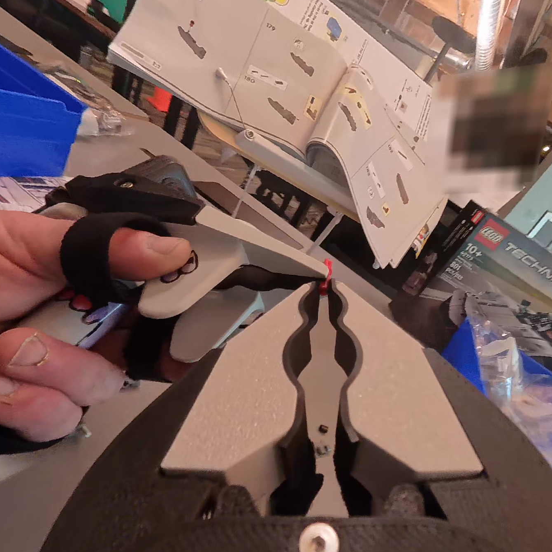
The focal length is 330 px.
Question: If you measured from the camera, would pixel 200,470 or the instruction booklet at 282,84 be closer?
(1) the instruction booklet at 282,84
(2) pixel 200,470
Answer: 2

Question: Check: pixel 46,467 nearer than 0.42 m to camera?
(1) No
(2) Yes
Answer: 2

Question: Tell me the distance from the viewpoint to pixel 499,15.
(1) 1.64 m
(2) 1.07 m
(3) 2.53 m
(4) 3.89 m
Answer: 4

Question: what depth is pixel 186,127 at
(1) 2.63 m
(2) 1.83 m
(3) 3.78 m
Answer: 1

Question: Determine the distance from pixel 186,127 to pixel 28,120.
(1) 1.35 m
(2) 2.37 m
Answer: 2

